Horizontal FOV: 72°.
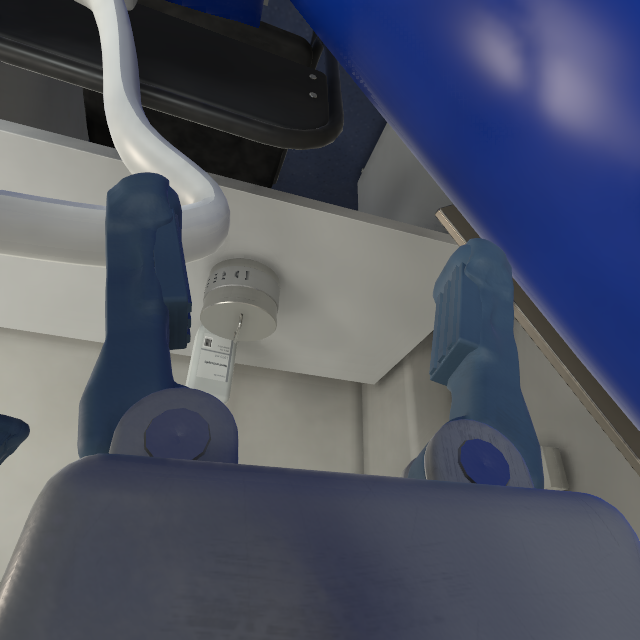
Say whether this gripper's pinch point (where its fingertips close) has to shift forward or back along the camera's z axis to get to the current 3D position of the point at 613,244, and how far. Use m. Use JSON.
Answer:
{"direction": "forward", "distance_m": 0.061}

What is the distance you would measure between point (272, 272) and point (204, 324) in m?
0.163

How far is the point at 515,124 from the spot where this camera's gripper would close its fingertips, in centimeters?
13.7

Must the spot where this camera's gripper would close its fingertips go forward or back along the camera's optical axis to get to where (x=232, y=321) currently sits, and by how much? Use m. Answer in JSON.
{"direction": "forward", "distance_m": 0.698}

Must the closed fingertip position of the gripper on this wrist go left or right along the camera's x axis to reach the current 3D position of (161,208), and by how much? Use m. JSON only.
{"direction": "left", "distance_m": 0.035}

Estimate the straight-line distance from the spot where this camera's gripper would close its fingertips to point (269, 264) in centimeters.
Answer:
72.8

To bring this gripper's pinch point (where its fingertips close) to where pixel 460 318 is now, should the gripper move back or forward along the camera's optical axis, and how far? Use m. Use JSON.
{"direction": "back", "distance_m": 0.021}

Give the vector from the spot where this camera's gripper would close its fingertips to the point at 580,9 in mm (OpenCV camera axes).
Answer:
(98, -94, 42)

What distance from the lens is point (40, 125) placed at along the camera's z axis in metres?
0.981

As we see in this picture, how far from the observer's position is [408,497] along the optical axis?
0.166 ft

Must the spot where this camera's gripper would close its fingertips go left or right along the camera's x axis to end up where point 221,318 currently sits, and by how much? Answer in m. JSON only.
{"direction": "left", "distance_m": 0.183}

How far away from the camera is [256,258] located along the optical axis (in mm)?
823

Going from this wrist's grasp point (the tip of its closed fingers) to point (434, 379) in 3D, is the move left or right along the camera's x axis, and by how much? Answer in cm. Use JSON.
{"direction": "right", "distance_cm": 2.8}

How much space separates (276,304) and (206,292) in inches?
5.18

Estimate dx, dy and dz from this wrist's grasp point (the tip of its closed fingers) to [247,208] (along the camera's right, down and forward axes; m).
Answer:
(-0.118, -0.160, 0.593)

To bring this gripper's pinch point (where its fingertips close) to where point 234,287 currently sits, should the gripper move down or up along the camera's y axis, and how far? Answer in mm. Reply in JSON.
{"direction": "up", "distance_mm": 36}

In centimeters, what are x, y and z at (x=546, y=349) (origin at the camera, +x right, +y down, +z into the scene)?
(14.4, 1.9, 27.7)

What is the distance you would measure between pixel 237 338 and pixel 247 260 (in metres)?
0.147

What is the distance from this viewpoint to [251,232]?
2.502ft

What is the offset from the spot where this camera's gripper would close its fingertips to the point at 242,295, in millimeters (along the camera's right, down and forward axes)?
(-138, -21, 655)
